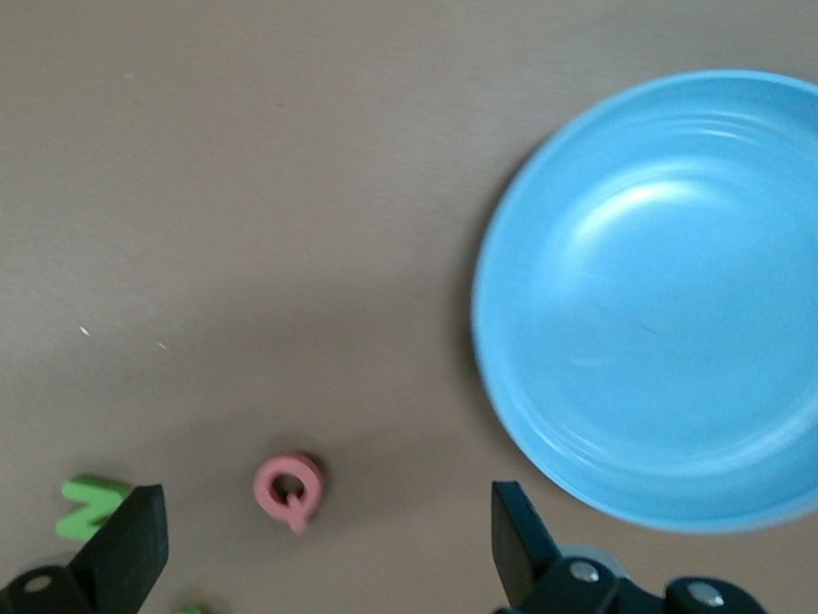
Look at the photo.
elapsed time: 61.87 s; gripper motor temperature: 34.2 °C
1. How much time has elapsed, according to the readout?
The elapsed time is 61.87 s.
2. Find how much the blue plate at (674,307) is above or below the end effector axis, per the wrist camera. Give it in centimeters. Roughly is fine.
A correction of 4 centimeters up.
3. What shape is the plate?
The plate is round.
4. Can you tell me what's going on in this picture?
A robot's black gripper fingers reach over a plain brownish-grey surface holding a blue plate, a pink letter Q and some green pieces, one of them letter-shaped.
